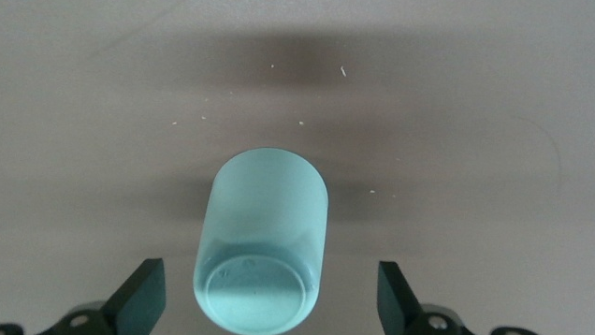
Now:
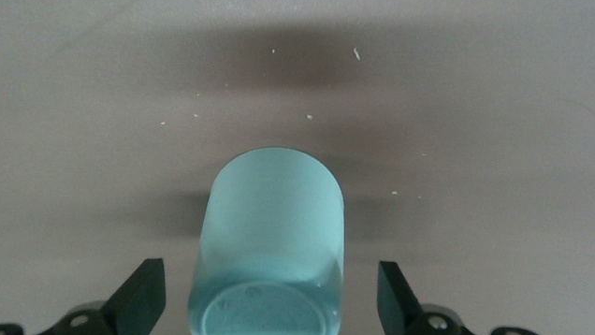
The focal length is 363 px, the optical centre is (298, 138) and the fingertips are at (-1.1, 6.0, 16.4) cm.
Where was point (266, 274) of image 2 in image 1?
[260, 251]
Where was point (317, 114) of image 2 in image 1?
[309, 120]
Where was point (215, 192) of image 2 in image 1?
[217, 185]
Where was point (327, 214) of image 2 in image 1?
[313, 207]
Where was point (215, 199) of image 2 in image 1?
[217, 191]
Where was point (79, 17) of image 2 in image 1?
[109, 30]
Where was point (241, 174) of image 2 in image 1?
[241, 170]
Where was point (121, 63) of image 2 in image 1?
[141, 70]
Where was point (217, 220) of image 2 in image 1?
[218, 208]
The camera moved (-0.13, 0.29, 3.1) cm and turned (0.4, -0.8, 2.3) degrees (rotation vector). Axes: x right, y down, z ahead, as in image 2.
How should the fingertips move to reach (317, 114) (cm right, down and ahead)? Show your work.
Same point in image 1: (309, 120)
Lens distortion: small
Corrected for the turn = (309, 120) rotated by (-0.4, 0.8, -2.3) degrees = (313, 122)
Parallax in y = 122 - 114 = 8 px, too small to triangulate
Depth ≈ 18.6 cm
Right of the camera = (x - centre x) × depth / focal length = (317 - 298) × 18.6 / 363 = 1.0 cm
Down from the camera = (y - centre y) × depth / focal length = (114 - 138) × 18.6 / 363 = -1.2 cm
From the fingertips = (right, down, depth) - fingertips = (1.0, -1.2, 18.6) - (-1.1, 6.0, 16.4) = (2.1, -7.2, 2.2) cm
Between the fingers? no
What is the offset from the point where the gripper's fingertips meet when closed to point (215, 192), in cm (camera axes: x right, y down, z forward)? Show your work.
Same point in image 1: (217, 185)
Lens distortion: small
Corrected for the turn = (217, 185) rotated by (-0.4, 0.8, -2.3) degrees = (224, 191)
Parallax in x = 224 - 215 = 9 px, too small to triangulate
Depth ≈ 18.1 cm
Right of the camera = (x - centre x) × depth / focal length = (215 - 298) × 18.1 / 363 = -4.1 cm
Down from the camera = (y - centre y) × depth / focal length = (192 - 138) × 18.1 / 363 = 2.7 cm
From the fingertips = (right, down, depth) - fingertips = (-4.1, 2.7, 18.1) - (-1.1, 6.0, 16.4) = (-3.0, -3.3, 1.7) cm
Between the fingers? no
